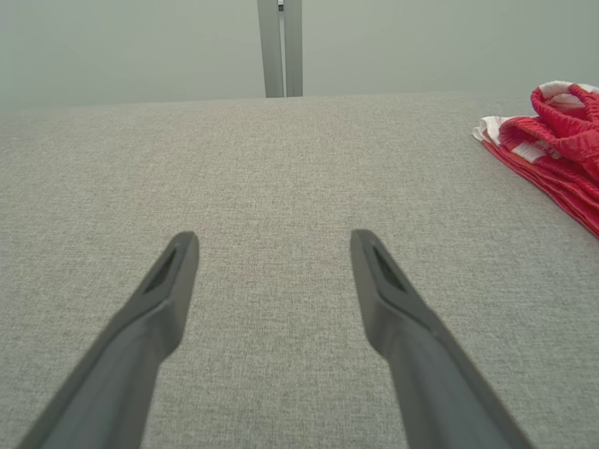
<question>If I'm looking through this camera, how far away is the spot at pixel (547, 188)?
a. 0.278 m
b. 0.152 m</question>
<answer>a</answer>
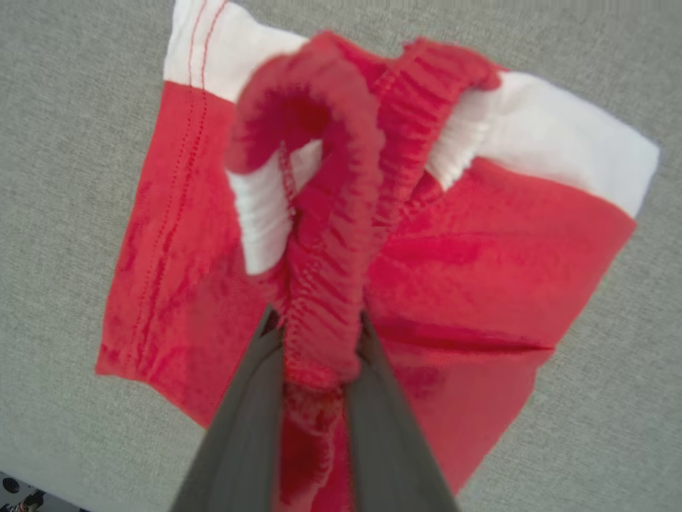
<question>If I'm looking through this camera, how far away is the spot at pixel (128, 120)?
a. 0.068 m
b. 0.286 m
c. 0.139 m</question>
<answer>c</answer>
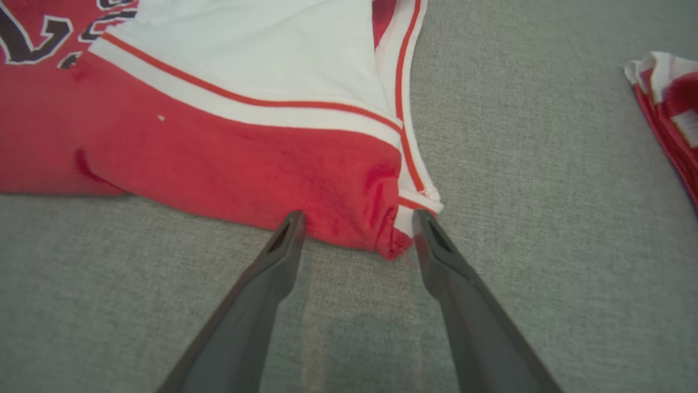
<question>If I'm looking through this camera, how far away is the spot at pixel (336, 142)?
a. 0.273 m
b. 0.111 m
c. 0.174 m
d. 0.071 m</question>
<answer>b</answer>
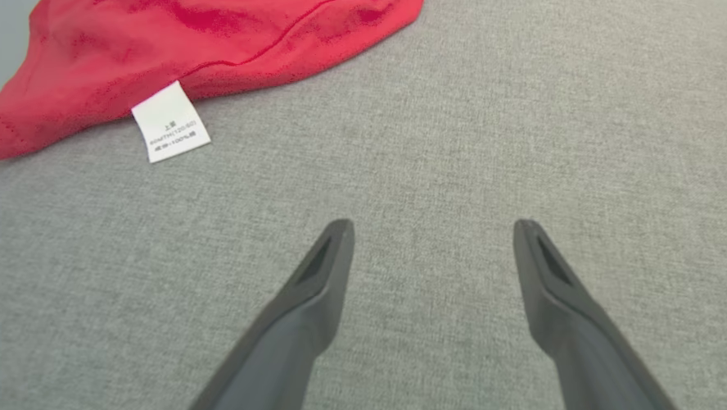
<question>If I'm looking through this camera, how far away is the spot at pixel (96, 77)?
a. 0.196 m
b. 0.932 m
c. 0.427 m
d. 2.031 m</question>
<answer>a</answer>
